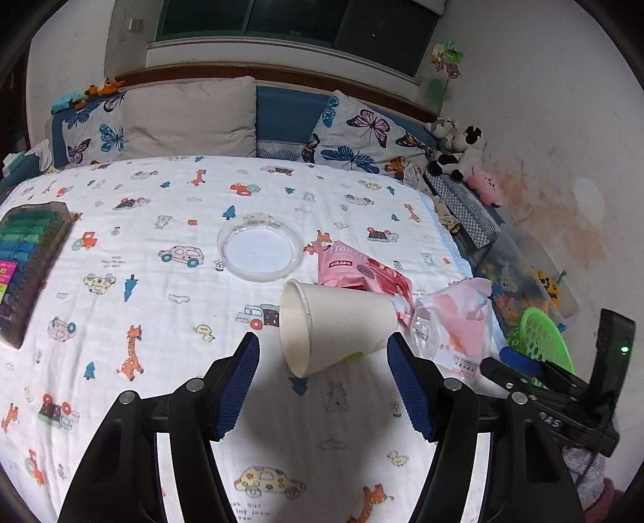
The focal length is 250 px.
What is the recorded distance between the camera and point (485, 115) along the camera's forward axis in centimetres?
94.4

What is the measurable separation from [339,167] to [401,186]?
56.7 centimetres

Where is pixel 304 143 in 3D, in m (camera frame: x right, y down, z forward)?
(-0.079, -0.601, 1.029)

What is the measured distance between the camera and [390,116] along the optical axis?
1.057 metres

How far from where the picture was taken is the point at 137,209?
0.264 metres

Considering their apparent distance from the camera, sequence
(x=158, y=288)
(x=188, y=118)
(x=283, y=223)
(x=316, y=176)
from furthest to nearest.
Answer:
(x=188, y=118)
(x=316, y=176)
(x=283, y=223)
(x=158, y=288)

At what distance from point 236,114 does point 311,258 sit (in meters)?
0.871

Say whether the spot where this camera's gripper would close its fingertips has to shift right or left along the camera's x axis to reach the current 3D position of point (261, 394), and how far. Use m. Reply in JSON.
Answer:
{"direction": "left", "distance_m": 0.047}

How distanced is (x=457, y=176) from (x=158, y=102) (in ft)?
4.566

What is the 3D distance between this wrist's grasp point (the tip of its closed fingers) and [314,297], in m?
0.046

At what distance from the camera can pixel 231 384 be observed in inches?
3.13

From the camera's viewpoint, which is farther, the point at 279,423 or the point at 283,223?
the point at 283,223

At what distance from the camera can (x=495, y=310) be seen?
0.754 meters

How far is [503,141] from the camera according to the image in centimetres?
88.0

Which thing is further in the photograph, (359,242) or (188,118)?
(188,118)

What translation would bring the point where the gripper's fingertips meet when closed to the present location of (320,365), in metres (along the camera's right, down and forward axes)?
(0.000, 0.030, 0.038)

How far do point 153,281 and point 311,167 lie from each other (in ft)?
1.150

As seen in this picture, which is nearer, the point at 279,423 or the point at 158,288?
the point at 279,423

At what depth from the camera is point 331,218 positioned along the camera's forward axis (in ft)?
1.138

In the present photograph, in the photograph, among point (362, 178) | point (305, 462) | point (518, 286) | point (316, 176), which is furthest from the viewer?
point (518, 286)

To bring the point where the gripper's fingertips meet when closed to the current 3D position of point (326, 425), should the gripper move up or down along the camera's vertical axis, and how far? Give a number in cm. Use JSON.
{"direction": "down", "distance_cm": 8.6}

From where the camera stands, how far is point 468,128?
937 millimetres

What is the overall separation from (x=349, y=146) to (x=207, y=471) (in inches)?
44.18

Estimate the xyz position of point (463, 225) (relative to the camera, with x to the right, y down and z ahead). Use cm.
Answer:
(63.7, -21.6, 96.3)

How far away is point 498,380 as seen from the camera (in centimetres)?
16.1

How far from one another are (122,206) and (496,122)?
1.545 m

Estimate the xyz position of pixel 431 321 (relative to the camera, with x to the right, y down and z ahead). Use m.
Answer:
(0.107, 0.046, 0.222)
